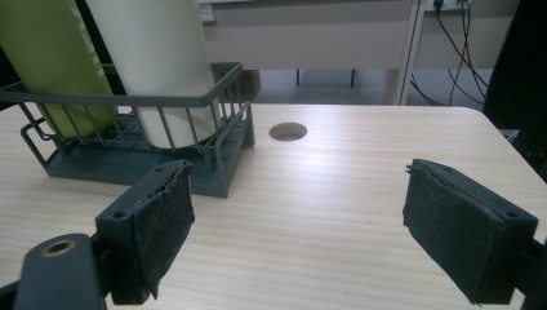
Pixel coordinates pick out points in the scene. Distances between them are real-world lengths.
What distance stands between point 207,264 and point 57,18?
24.7 cm

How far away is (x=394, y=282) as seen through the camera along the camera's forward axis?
19.2 centimetres

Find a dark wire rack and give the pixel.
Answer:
(129, 100)

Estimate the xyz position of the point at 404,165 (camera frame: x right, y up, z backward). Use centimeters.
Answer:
(13.9, -1.2, -29.6)

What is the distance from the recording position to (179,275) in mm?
209

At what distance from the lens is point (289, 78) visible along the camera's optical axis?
241.5cm

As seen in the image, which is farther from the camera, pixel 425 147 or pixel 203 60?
pixel 425 147

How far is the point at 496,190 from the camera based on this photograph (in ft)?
0.84

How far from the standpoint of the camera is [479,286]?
69 mm

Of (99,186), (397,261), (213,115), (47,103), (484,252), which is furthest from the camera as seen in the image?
(99,186)

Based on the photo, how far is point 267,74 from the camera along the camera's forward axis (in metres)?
2.54

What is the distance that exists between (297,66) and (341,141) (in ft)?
4.25

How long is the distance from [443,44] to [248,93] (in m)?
1.27

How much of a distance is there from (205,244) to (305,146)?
168mm

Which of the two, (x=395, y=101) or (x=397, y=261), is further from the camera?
(x=395, y=101)

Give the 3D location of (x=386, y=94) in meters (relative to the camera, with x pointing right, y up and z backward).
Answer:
(0.736, 0.389, -1.817)

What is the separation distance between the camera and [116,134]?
334 millimetres

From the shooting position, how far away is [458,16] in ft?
4.12
